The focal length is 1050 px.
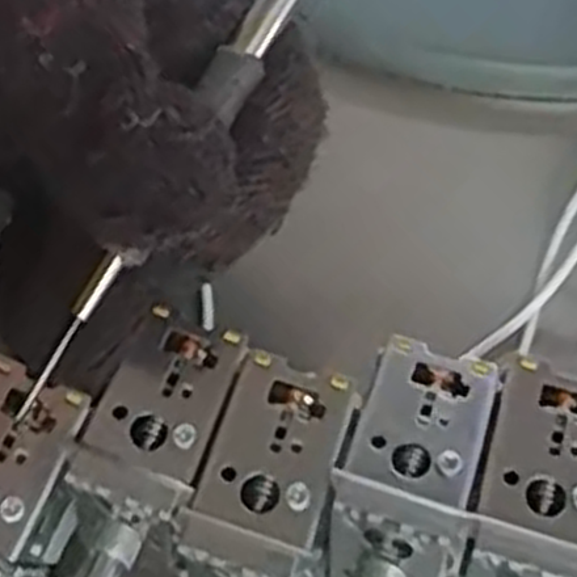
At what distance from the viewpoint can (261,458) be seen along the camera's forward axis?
19.0 centimetres

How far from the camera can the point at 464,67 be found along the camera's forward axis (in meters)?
0.30

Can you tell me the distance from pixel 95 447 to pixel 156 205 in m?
0.05

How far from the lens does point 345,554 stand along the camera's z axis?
0.20m

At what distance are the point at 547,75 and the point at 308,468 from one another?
15.9 centimetres

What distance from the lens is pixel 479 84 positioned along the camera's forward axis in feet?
0.98

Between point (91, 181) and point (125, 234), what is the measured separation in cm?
1.1

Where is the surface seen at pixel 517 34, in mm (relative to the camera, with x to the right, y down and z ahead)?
(67, -74, 304)

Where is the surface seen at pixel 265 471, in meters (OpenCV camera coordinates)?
(-0.004, 0.031, 0.189)

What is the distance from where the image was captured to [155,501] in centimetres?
18.7

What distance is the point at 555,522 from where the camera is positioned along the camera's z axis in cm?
18.8

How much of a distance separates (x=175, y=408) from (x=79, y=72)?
2.52 inches

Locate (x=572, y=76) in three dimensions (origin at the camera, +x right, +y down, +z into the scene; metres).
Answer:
(0.081, -0.060, 0.297)

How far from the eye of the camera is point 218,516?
0.18 m

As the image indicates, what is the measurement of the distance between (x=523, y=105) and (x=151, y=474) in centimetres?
16.5

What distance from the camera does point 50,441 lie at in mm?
195

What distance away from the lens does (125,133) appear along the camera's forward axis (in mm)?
174

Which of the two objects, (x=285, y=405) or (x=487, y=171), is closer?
(x=285, y=405)

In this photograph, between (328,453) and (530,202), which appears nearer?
(328,453)

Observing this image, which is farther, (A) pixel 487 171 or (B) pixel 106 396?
(A) pixel 487 171

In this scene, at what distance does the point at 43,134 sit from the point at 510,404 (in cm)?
9.8
